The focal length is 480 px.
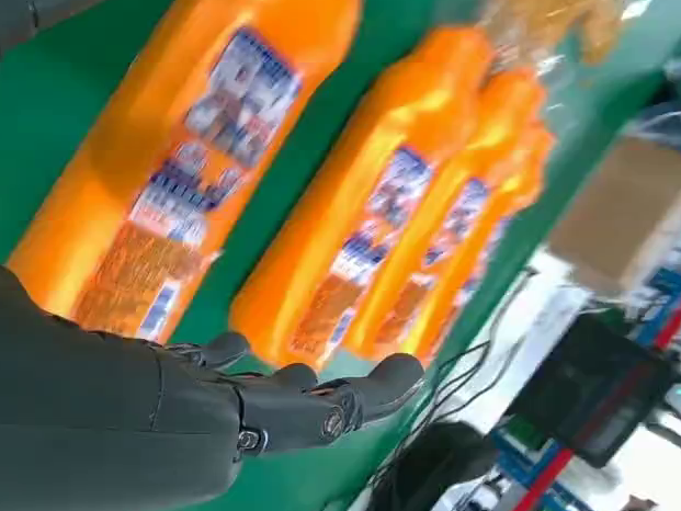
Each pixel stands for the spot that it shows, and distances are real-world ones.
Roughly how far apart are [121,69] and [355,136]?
15.9 centimetres

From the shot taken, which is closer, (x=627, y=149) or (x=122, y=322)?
(x=122, y=322)

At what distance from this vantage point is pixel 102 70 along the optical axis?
0.690ft

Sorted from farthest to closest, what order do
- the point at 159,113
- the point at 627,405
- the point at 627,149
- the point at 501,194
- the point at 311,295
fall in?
the point at 627,405 → the point at 627,149 → the point at 501,194 → the point at 311,295 → the point at 159,113

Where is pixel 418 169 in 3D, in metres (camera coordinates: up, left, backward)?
(0.060, -0.054, -0.337)

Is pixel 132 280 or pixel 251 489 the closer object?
pixel 132 280

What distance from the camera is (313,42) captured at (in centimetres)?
22.0

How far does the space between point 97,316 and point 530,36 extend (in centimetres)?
43.0

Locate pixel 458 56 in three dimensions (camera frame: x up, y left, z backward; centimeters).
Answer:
(13.6, -8.0, -32.9)

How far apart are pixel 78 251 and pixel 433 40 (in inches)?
10.54

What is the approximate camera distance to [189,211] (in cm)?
22.0

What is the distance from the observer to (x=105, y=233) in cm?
20.1

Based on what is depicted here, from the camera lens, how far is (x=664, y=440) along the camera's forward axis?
350.0cm

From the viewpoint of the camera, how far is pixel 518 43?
0.435m

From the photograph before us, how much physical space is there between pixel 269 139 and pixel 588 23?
43.4cm

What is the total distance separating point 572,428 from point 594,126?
4.832 feet

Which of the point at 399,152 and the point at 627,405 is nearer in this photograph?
the point at 399,152

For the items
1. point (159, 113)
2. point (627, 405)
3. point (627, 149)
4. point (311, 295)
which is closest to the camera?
point (159, 113)

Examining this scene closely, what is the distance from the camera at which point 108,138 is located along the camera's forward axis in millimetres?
198

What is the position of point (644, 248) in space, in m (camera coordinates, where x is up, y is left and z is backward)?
(0.010, -0.447, -0.729)

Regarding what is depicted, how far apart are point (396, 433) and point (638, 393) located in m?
1.396

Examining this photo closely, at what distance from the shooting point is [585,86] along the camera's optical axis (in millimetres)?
590

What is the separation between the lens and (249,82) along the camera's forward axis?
8.29 inches
